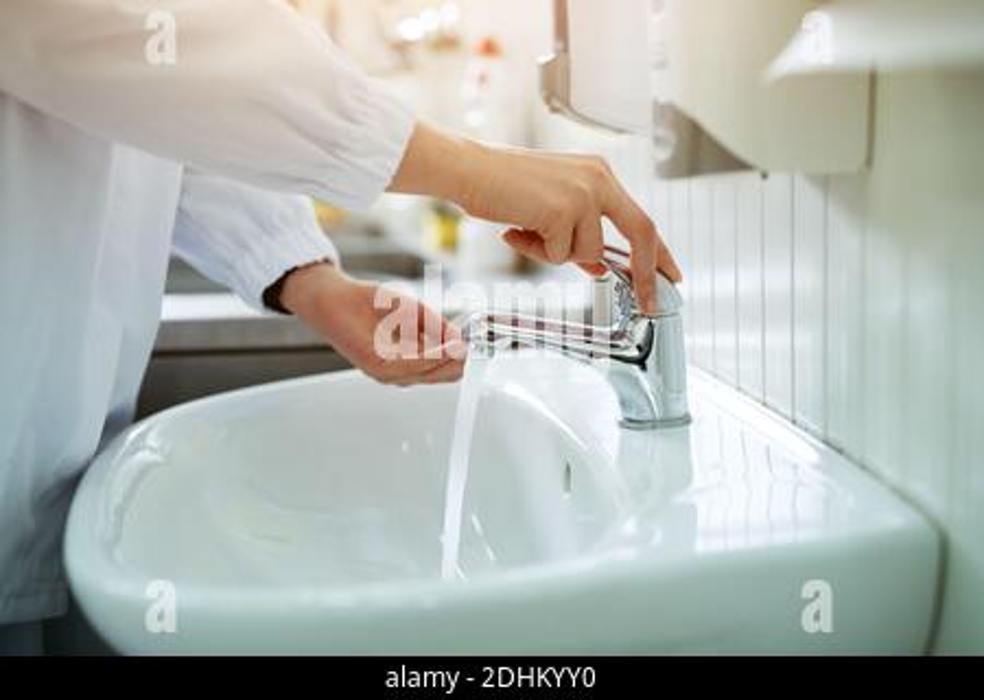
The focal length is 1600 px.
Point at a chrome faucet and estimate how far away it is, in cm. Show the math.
Position in the image: (611, 346)
Edges: (473, 316), (685, 370)
Size in pixels = sqrt((685 - 473)**2 + (370 - 316)**2) = 219 px
Physical size ~ 12.9 cm
Depth = focal length * physical size / size in pixels = 1600 * 12.9 / 219 = 94.2 cm
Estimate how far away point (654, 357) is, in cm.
94.6
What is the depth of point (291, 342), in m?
1.388
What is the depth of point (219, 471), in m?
1.060
